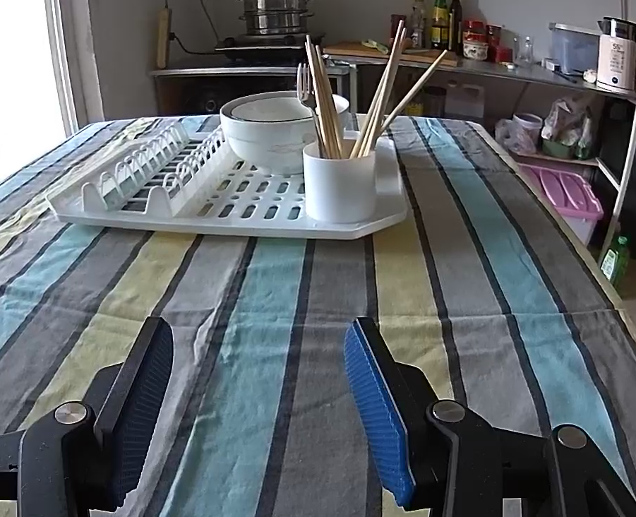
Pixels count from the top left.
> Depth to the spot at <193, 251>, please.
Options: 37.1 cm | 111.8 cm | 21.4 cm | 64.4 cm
37.1 cm
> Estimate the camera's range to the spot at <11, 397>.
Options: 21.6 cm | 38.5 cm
21.6 cm
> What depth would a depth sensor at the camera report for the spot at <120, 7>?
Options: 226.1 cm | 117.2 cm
117.2 cm
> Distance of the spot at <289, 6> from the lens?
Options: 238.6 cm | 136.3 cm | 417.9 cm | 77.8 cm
136.3 cm
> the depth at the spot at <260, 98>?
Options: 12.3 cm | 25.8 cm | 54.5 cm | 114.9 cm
54.5 cm
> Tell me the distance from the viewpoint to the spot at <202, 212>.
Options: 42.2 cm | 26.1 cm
42.2 cm
